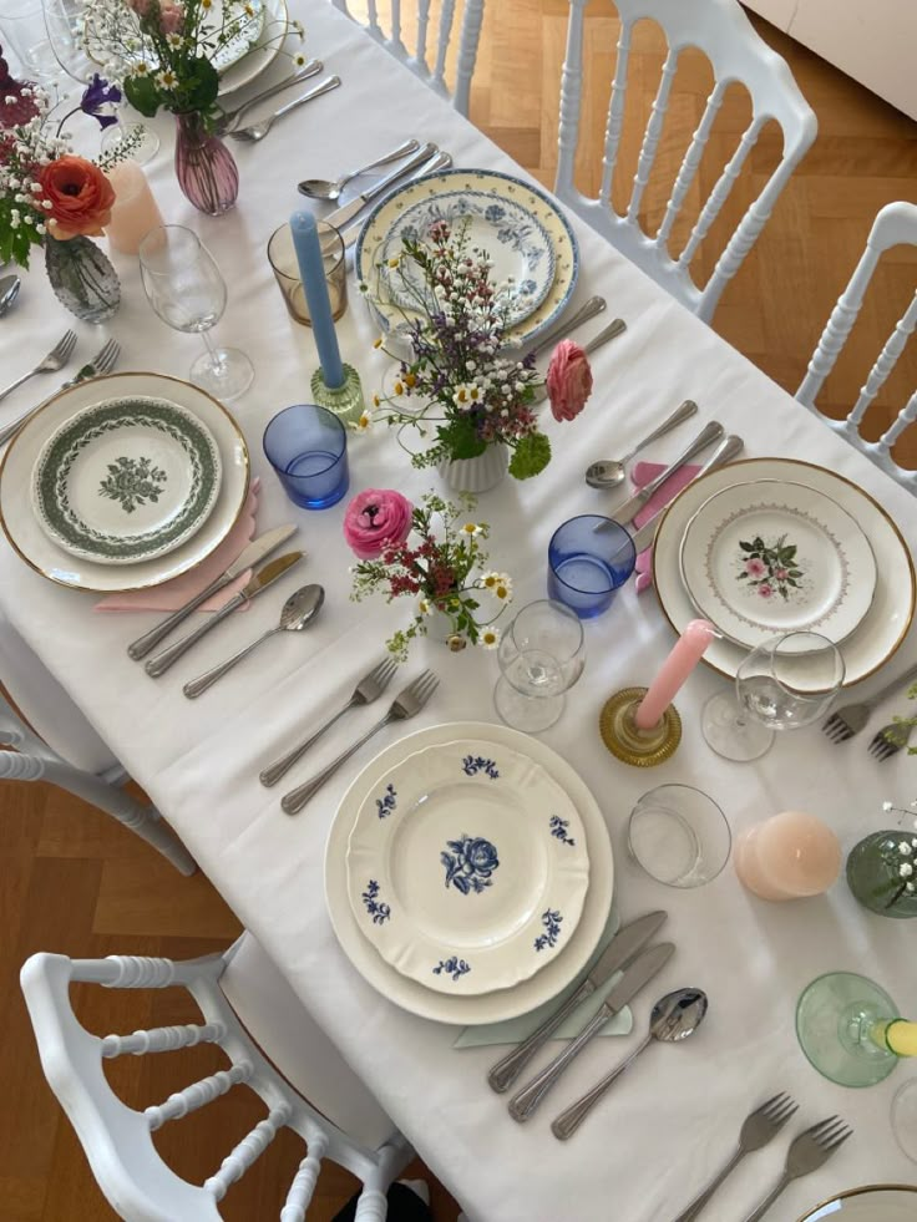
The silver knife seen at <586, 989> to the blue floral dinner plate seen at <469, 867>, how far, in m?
0.15
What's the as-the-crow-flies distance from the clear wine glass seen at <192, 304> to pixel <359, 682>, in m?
0.43
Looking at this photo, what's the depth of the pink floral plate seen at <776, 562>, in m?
1.49
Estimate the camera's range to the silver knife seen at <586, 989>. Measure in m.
1.35
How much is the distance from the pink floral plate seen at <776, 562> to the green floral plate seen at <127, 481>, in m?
0.65
